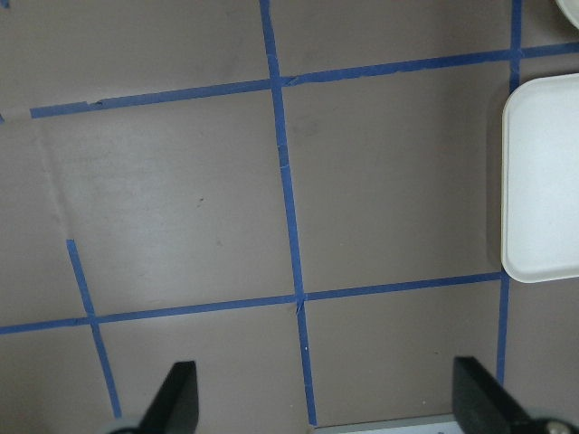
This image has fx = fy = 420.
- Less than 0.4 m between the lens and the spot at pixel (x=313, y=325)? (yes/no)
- No.
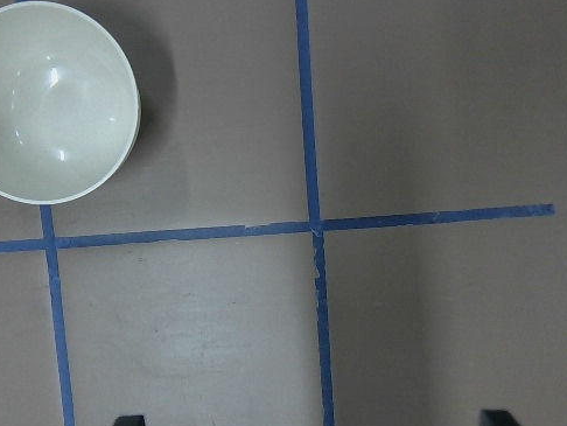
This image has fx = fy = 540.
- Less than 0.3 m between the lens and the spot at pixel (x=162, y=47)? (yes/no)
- No.
